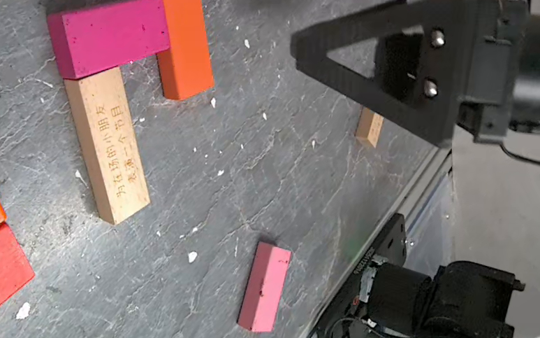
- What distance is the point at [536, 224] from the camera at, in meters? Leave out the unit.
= 0.739
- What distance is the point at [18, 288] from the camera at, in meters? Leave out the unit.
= 0.206
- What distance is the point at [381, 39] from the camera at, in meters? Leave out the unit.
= 0.215
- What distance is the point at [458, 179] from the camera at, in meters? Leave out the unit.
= 0.776
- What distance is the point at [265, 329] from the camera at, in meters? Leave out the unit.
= 0.374
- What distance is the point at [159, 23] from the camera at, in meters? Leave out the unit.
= 0.241
